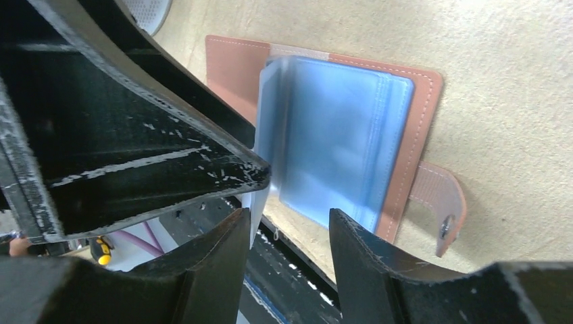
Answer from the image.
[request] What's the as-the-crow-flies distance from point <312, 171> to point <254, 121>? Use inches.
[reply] 2.6 inches
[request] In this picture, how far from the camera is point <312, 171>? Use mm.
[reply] 174 millimetres
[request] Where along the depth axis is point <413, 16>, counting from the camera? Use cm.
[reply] 12.6 centimetres
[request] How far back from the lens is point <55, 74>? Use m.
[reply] 0.086 metres
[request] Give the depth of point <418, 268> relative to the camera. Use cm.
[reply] 7.1 centimetres
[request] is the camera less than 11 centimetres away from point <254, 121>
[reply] no
